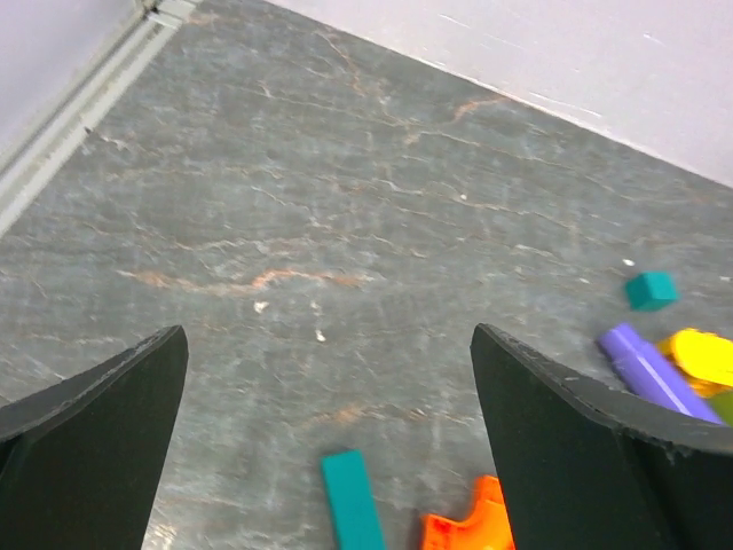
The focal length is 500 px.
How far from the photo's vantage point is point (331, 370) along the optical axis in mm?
338

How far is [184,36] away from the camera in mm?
454

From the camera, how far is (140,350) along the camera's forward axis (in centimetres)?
12.0

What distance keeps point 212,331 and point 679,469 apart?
30.3 centimetres

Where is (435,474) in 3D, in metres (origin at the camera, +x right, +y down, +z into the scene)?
(0.044, 0.129, 0.322)

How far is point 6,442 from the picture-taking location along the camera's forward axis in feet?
0.215

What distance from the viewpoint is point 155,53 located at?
1.431 feet

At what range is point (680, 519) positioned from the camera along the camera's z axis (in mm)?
64

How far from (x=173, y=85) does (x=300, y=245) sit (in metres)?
0.191

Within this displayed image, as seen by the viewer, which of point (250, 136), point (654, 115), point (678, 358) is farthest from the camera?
point (654, 115)

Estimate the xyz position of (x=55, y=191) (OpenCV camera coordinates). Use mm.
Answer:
(-229, -61, 350)

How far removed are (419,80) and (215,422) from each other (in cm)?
37.6

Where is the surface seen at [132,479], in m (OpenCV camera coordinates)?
(-0.052, 0.045, 0.105)

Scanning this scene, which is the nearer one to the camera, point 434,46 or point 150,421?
point 150,421

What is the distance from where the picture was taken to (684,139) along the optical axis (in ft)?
1.666

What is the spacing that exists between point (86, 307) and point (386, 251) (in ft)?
0.718

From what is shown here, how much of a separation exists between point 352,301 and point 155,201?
0.167 m

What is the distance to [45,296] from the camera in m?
0.314

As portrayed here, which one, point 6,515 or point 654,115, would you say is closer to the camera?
point 6,515

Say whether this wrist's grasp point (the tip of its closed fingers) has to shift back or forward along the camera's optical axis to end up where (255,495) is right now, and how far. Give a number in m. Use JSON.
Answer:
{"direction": "forward", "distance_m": 0.141}

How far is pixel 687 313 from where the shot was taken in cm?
43.7

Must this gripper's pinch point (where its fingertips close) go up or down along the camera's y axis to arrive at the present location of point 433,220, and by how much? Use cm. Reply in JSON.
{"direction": "up", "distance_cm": 6.4}

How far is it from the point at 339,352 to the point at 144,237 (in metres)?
0.163

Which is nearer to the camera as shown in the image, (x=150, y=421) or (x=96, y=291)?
(x=150, y=421)

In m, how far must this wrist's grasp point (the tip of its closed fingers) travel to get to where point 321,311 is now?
0.209

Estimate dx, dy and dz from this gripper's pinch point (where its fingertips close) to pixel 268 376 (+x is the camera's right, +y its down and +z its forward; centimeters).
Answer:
(-5.4, 4.8, 17.7)

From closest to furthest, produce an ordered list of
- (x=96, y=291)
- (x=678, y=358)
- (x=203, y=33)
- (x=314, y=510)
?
(x=314, y=510)
(x=96, y=291)
(x=678, y=358)
(x=203, y=33)
